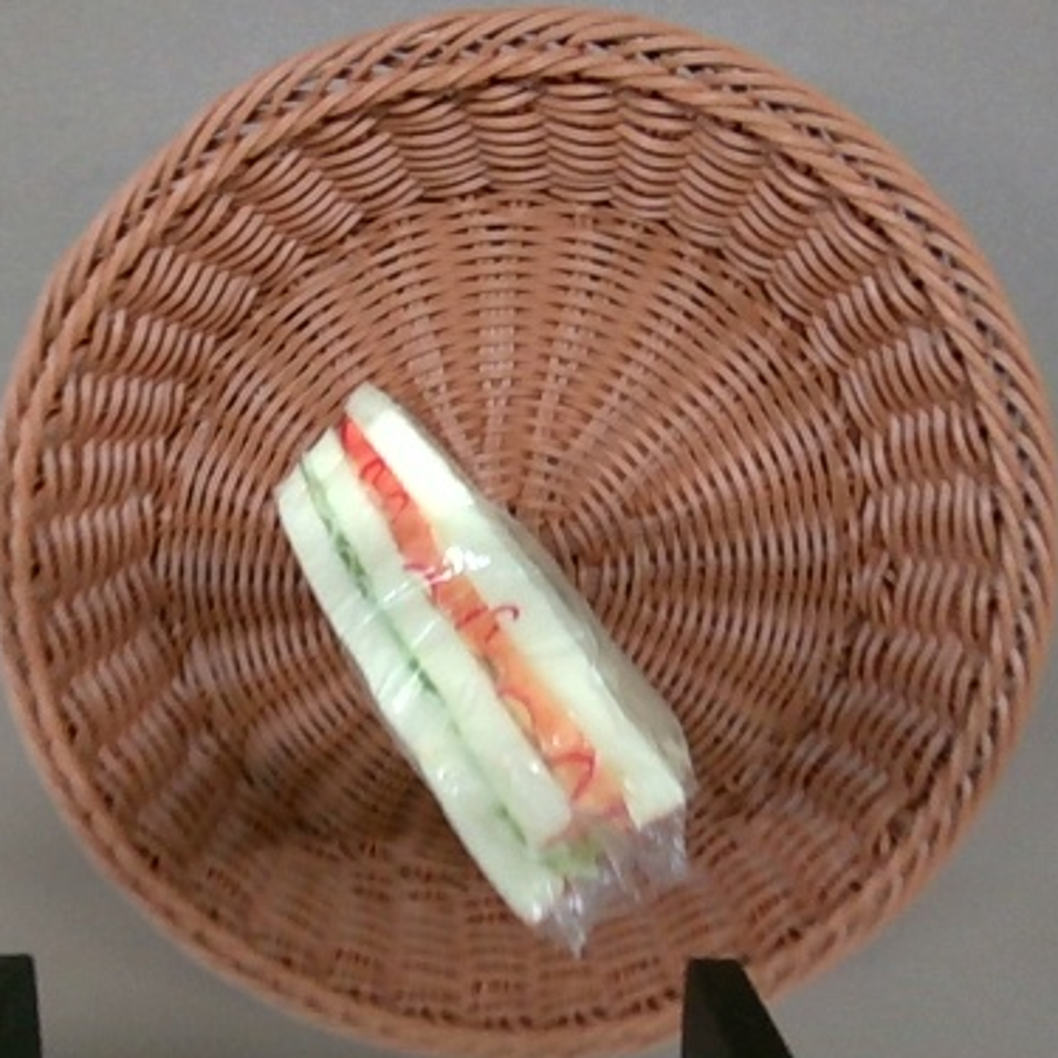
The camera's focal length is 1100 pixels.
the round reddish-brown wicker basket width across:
29.0 centimeters
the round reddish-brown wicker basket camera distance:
32.1 centimeters
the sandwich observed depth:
26.3 centimeters
